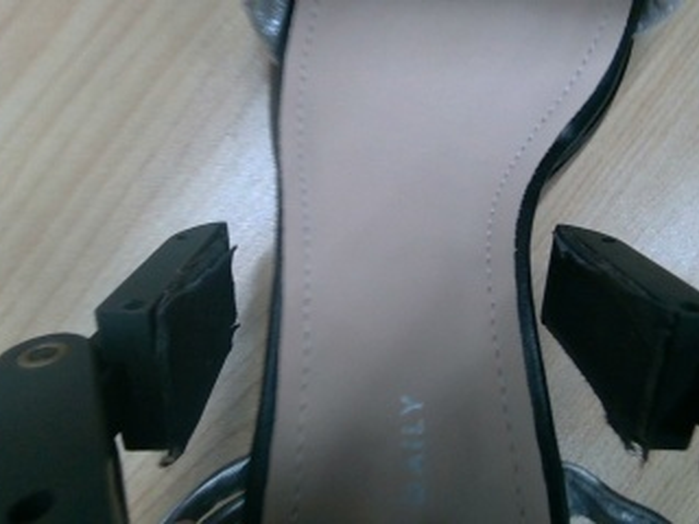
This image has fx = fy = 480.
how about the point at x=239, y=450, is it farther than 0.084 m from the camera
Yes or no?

Yes.

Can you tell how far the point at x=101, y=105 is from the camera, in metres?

0.125 m.

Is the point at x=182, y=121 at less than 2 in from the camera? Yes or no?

No.

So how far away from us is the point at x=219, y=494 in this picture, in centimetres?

11.5 cm.

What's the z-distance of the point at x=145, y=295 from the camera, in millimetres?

72 mm.

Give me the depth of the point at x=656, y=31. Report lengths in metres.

0.124 m.

